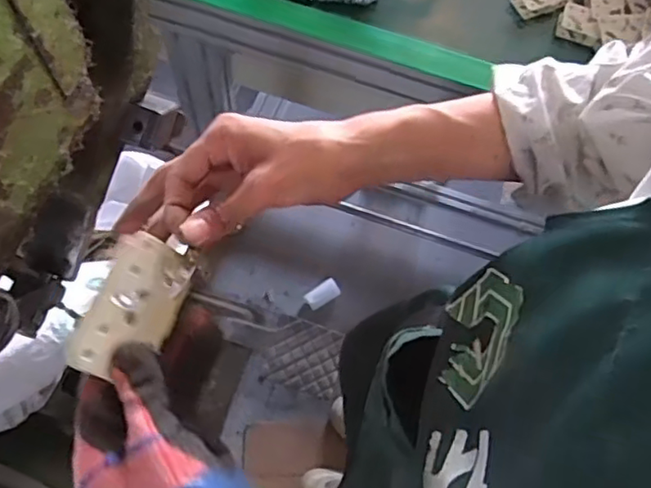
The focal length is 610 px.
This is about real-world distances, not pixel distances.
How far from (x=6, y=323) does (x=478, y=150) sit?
0.292 metres

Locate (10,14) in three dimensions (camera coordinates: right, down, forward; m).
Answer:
(-0.084, -0.062, 0.157)

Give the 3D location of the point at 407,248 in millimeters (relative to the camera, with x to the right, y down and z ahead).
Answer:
(184, 7, 1366)

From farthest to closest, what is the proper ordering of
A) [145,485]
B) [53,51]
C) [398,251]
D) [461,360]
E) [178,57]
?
[398,251] > [178,57] > [461,360] > [145,485] > [53,51]

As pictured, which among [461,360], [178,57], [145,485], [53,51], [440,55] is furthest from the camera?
[178,57]

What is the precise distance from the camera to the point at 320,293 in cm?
140.5

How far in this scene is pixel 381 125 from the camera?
0.363 m

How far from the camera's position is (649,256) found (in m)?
0.244

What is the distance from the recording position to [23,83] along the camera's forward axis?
17.4 cm

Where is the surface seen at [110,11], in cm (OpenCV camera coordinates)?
(-8.4, -9.1, 22.9)

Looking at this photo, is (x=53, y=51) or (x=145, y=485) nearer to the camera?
(x=53, y=51)

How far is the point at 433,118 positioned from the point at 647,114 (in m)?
0.120

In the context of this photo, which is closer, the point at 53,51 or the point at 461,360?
the point at 53,51

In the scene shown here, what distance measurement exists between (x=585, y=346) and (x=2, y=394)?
1.219ft

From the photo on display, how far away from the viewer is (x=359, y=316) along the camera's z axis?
1435 mm

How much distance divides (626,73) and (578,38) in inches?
16.95

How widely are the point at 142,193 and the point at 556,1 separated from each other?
0.603 metres

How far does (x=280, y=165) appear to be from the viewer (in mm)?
347

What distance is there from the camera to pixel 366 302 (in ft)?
4.675

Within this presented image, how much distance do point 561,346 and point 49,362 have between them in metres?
0.338

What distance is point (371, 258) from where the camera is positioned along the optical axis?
138.3 cm

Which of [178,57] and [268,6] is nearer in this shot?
[268,6]

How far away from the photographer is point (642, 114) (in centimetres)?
33.9
